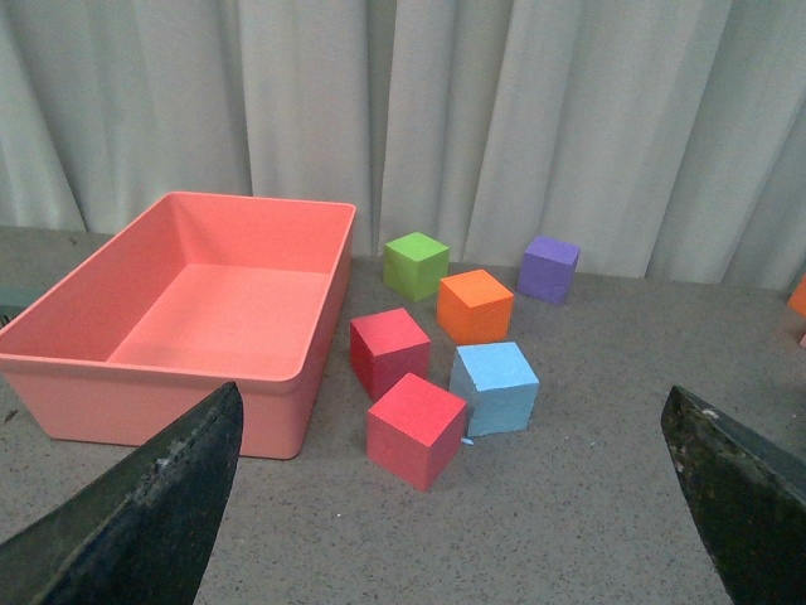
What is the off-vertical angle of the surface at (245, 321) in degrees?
90
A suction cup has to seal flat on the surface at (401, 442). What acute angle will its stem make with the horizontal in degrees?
1
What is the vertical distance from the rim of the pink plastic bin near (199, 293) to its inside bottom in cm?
10.2
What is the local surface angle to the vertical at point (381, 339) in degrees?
89
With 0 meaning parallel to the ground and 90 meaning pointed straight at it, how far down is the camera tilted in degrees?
33
